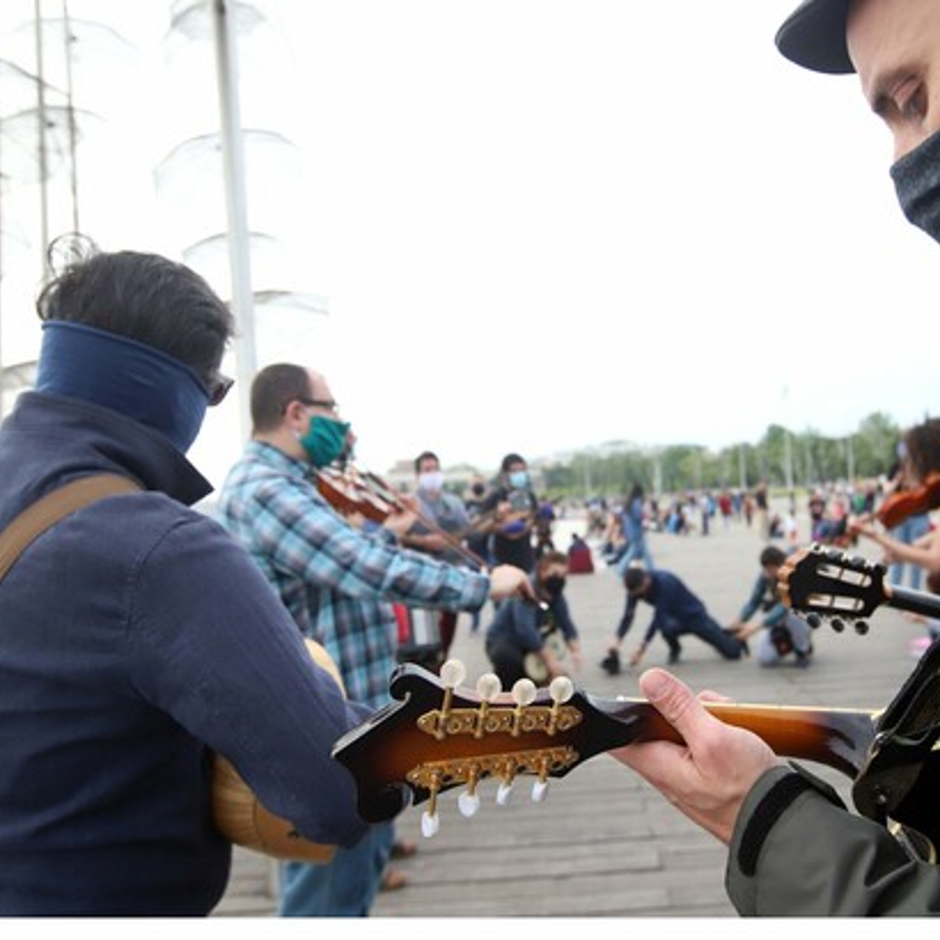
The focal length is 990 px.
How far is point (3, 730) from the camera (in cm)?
144.6
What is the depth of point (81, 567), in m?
1.44
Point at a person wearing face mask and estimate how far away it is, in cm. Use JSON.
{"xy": [333, 588], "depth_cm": 273.5}
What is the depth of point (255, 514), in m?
2.73
